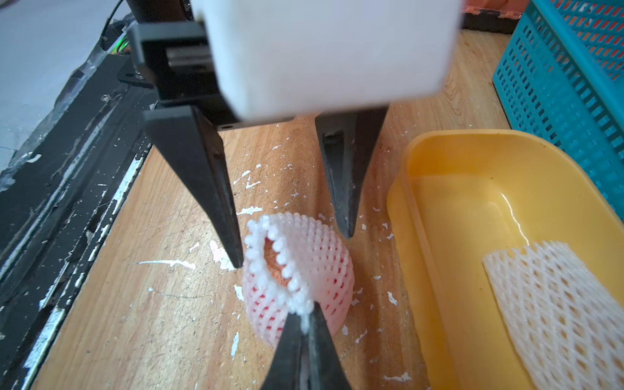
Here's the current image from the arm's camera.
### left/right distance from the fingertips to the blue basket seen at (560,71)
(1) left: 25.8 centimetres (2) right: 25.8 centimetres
2

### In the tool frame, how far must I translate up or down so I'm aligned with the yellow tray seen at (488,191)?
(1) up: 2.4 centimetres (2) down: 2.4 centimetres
2

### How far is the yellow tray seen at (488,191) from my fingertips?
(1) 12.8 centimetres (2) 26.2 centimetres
2

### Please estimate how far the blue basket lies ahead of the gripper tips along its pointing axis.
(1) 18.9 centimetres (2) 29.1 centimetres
1

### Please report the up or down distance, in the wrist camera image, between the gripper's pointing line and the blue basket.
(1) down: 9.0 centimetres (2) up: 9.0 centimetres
2

